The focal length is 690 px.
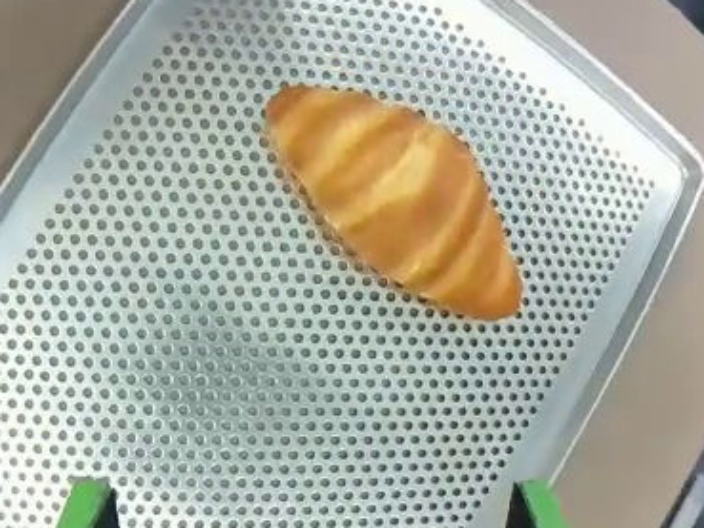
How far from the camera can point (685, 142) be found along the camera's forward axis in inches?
14.91

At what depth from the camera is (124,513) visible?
29.9cm

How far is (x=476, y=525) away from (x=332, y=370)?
114 mm

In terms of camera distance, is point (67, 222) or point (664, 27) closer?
point (67, 222)

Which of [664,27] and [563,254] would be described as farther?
[664,27]

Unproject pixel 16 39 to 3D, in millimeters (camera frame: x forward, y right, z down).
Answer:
(292, -159, -110)

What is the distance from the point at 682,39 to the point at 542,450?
262 mm

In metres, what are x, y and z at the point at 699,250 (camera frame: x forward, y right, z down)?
(0.379, 0.208, -0.010)

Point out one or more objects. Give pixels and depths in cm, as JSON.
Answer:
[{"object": "perforated metal tray", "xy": [145, 342], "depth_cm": 30.3}]

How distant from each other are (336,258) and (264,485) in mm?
113

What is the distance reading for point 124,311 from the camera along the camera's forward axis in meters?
0.30

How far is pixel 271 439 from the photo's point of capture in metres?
0.32

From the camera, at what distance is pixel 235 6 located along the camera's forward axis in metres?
0.32

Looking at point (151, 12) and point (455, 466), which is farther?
point (455, 466)

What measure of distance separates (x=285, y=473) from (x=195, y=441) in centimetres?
4.6

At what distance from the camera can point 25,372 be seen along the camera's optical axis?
29.0cm

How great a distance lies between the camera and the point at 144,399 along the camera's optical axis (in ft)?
0.99

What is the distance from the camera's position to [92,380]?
297 mm
